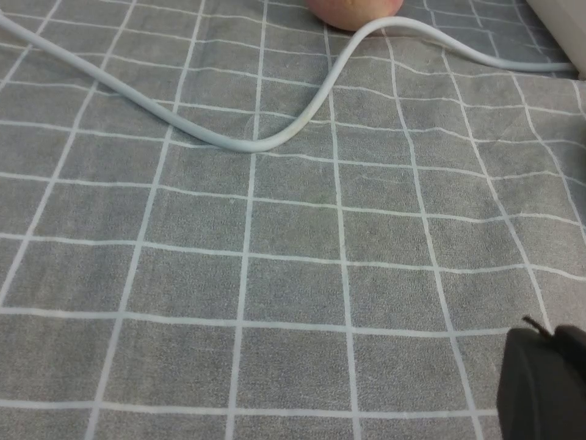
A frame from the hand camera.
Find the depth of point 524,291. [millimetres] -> 262
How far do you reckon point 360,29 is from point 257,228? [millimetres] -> 206
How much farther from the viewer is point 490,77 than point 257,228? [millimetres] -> 130
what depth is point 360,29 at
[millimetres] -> 400
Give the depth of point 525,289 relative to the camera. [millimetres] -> 263
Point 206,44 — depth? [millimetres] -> 370
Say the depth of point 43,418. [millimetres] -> 192
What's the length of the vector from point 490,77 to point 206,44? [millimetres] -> 203
